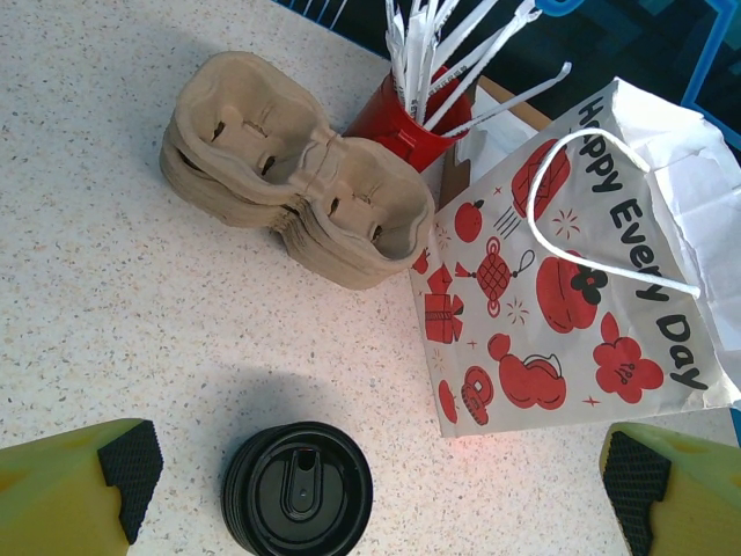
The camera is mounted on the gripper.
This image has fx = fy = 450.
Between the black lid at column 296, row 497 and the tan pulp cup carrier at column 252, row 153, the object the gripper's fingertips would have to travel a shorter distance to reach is the black lid.
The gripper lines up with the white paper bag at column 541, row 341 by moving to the right.
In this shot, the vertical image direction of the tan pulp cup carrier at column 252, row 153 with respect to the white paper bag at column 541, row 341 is up.
